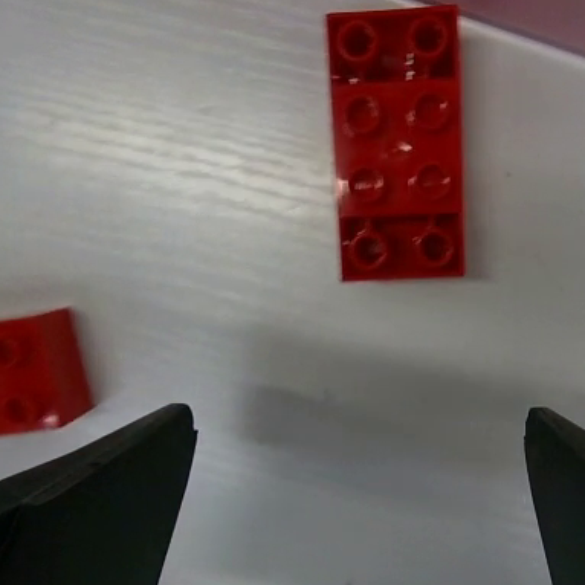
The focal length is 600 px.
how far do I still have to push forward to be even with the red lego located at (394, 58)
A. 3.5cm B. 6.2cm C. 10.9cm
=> B.
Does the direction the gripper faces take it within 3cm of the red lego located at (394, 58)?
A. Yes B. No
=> B.
